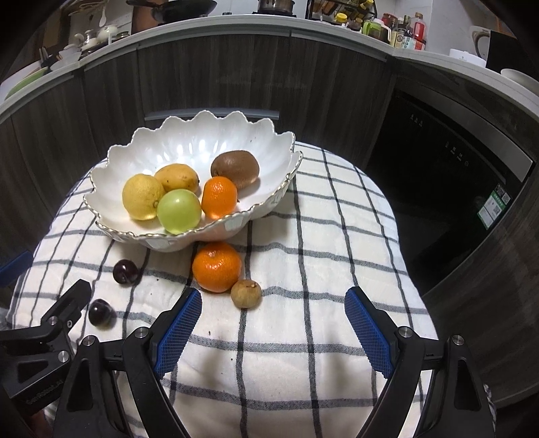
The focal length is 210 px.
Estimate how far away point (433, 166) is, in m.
0.403
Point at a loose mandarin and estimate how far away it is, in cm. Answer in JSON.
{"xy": [216, 266], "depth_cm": 17.1}
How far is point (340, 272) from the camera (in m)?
0.214
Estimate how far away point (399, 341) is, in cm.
6.4
